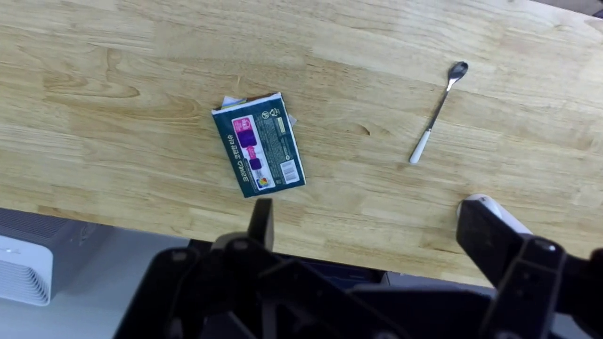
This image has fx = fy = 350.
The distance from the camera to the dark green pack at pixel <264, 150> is 55 centimeters.
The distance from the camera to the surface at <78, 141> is 58 centimeters.
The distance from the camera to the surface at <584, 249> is 69 centimeters.
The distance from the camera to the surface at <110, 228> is 135 centimeters.
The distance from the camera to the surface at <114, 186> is 62 centimeters.
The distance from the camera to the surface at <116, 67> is 53 centimeters.
